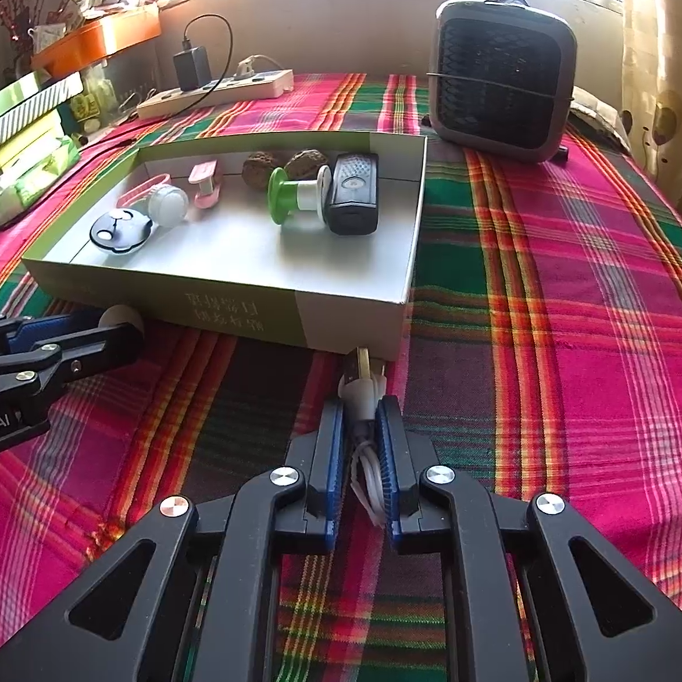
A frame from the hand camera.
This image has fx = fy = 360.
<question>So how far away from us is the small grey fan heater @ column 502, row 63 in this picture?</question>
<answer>It's 7.7 inches away.</answer>
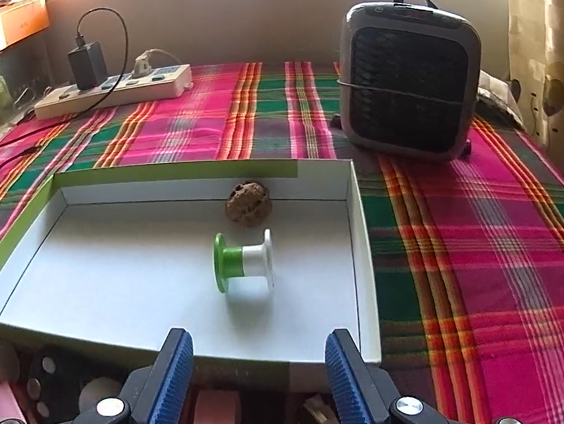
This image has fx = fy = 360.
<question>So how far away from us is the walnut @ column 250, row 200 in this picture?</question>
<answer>It's 8.8 inches away.</answer>
